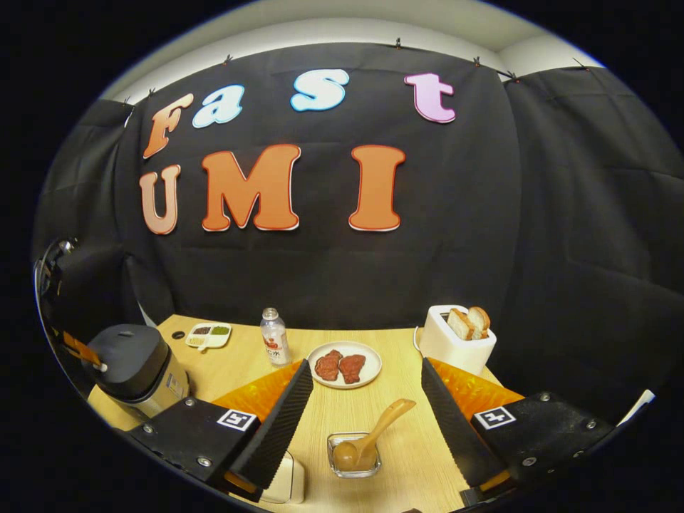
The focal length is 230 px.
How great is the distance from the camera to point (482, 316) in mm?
422

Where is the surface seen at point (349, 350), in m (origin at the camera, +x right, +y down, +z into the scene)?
(0.016, 0.304, 0.601)

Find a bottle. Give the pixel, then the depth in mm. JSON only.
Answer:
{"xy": [273, 336], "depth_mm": 509}

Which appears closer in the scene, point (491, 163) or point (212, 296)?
point (491, 163)

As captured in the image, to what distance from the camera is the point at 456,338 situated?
405 millimetres

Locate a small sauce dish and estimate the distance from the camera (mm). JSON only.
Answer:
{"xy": [209, 333], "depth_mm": 660}

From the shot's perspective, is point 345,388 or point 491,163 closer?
point 345,388

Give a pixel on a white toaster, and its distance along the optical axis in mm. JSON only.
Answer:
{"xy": [456, 340], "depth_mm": 400}

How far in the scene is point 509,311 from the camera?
0.689 meters

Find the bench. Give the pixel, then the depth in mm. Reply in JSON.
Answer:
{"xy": [400, 349], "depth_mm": 608}

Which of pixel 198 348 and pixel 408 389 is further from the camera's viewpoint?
pixel 198 348

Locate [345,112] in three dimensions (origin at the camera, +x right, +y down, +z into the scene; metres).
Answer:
(-0.001, -0.515, 0.588)

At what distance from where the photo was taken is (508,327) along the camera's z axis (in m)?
0.681

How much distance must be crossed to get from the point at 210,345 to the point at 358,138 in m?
0.865

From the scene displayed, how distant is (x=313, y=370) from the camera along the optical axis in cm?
52.1

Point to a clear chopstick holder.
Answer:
(354,456)

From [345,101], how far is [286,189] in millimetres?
383

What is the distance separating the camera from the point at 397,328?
778 mm

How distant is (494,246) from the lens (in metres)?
0.689

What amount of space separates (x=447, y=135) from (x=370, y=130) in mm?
258

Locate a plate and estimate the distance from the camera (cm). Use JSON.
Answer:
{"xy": [344, 365], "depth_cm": 53.2}

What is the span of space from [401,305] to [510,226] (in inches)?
20.79

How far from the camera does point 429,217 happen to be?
2.207ft
